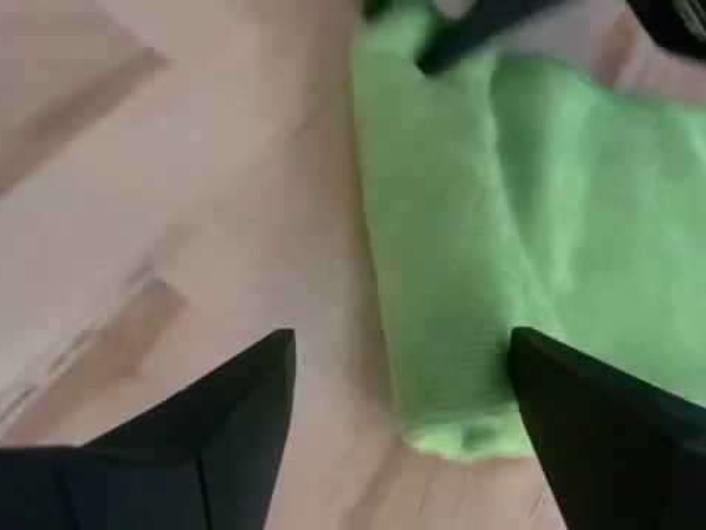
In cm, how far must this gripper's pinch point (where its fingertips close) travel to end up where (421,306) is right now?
2.3

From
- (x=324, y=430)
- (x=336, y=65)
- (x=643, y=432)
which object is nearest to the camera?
(x=643, y=432)

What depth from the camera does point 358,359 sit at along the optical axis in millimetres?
142

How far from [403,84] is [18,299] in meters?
0.130

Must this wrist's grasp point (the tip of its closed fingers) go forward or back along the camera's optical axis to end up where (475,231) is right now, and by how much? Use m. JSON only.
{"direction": "forward", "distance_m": 0.026}

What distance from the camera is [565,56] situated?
0.213 metres

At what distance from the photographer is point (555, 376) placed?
0.274 ft

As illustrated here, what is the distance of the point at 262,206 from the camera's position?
0.488 ft

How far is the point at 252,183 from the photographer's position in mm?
150

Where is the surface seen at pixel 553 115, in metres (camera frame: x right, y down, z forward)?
(0.078, -0.058, 0.182)

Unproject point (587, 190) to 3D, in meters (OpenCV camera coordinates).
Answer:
(0.092, -0.029, 0.184)

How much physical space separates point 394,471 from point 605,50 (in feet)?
0.699

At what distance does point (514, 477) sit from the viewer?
0.482 ft

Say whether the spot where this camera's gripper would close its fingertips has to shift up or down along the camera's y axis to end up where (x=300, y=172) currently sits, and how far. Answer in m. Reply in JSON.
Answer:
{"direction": "up", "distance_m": 0.049}

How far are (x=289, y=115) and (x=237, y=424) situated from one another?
0.388ft

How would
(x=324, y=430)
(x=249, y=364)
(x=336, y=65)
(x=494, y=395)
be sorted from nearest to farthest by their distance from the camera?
(x=249, y=364), (x=494, y=395), (x=324, y=430), (x=336, y=65)

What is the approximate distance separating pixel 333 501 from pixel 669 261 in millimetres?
159

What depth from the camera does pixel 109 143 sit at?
141mm

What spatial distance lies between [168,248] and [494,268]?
0.092 m

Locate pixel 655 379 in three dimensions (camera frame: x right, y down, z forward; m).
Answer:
(0.110, 0.041, 0.170)

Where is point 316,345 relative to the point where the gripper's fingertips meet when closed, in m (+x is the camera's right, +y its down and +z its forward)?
(-0.022, 0.005, 0.031)

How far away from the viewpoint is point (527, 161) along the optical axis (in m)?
0.175

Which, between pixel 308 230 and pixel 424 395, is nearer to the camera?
pixel 424 395

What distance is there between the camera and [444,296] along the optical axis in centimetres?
12.8

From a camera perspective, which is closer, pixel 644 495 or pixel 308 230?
pixel 644 495

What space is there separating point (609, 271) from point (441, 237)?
0.271 feet
